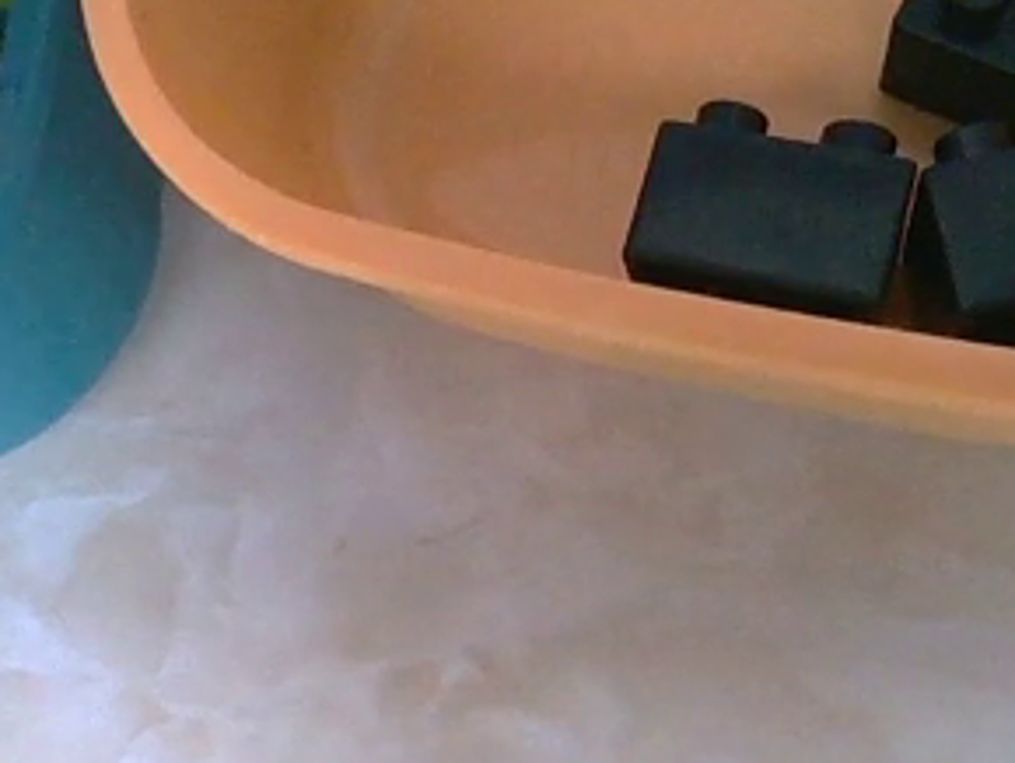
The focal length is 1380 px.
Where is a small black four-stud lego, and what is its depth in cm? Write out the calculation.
Location: (750, 215)
Endpoints: (646, 184), (901, 228)
Apparent size = √((901 - 646)² + (228 - 184)²) = 259 px
True size ≈ 3.1 cm
Distance = focal length × true size / apparent size = 1380 × 3.1 / 259 = 16.5 cm
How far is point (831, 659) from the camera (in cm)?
18.5
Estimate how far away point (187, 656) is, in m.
0.212
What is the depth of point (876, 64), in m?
0.198
